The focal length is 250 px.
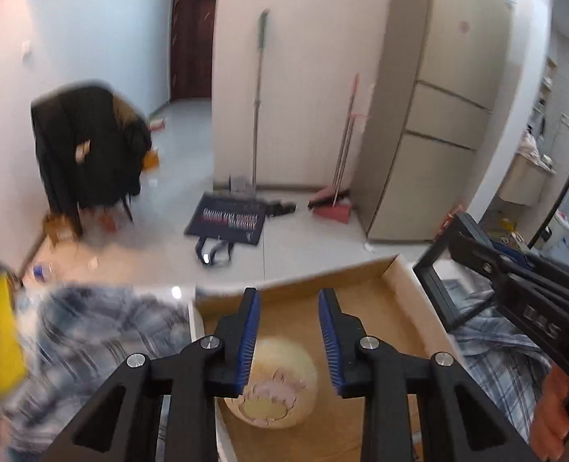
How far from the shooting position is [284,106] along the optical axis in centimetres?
133.1

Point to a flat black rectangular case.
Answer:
[448,286]

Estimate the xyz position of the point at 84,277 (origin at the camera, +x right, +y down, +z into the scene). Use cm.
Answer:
(-107.9, 25.0, 101.3)

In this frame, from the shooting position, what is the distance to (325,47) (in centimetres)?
109.6

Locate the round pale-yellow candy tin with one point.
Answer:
(275, 383)

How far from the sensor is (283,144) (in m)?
1.492

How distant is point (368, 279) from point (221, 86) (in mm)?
1354

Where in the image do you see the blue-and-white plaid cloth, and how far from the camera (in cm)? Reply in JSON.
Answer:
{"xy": [98, 322], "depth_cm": 20.7}

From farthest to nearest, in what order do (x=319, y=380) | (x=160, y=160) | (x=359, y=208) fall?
1. (x=160, y=160)
2. (x=359, y=208)
3. (x=319, y=380)

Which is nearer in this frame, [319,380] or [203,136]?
[319,380]

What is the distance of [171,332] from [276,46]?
1.400m

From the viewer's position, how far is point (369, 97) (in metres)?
1.300

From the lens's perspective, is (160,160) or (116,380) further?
(160,160)

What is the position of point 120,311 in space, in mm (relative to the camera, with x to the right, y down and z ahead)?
(-182, 89, 224)

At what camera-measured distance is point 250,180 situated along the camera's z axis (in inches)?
63.58

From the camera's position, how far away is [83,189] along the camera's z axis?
3.056 ft

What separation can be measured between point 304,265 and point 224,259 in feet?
1.341

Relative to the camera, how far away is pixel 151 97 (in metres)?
2.740

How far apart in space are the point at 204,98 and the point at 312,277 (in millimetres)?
4139

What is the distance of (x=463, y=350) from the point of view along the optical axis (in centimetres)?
23.4
